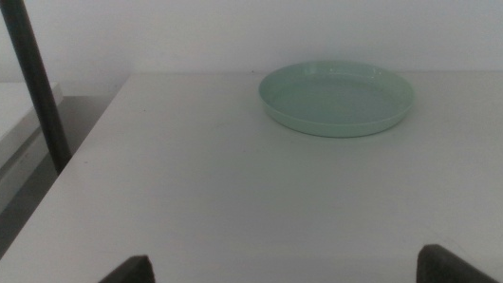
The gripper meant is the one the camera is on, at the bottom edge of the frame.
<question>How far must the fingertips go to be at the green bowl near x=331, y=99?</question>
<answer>approximately 0.447 metres</answer>
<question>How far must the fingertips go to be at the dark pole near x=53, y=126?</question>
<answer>approximately 0.387 metres</answer>
